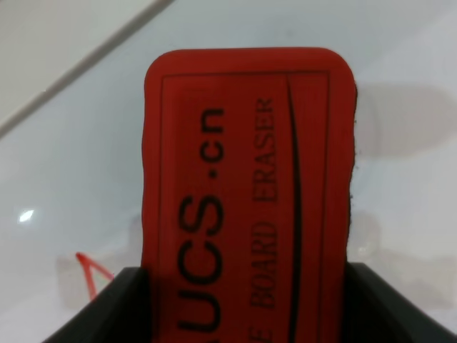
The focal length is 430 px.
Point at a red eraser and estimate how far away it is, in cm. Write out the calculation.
Position in the image: (248, 138)
Opposite edges: (144, 194), (348, 196)
Size in pixels = sqrt((348 - 144)^2 + (196 - 194)^2) = 204 px
Actual size: about 4.8 cm
Distance = focal length * actual size / size in pixels = 430 * 4.8 / 204 = 10.1 cm
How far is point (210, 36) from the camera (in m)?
0.17
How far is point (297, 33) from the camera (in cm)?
16.7
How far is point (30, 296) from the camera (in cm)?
18.7
